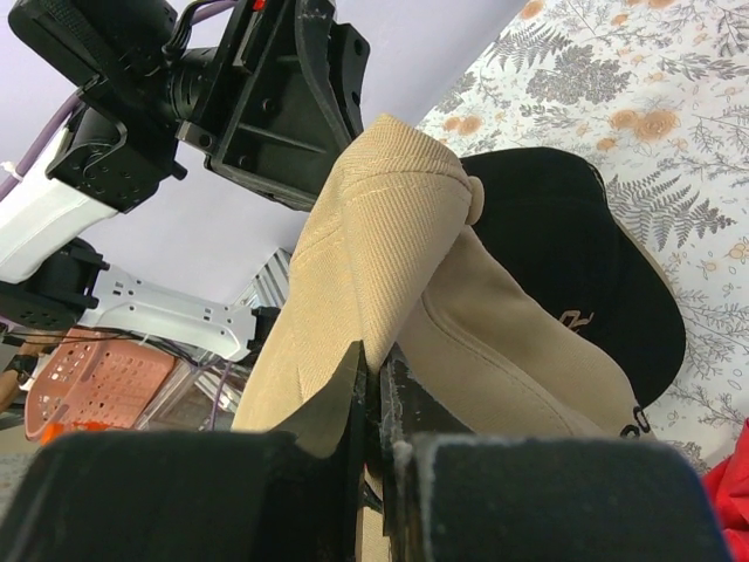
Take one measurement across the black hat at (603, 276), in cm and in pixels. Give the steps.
Physical size ≈ 24.1 cm
Edges: (488, 153), (683, 362)
Size in pixels = √((683 - 488)² + (362 - 153)²) = 286 px
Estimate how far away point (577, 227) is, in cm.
34.7
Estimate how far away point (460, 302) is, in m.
0.17
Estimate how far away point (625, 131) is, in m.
0.57
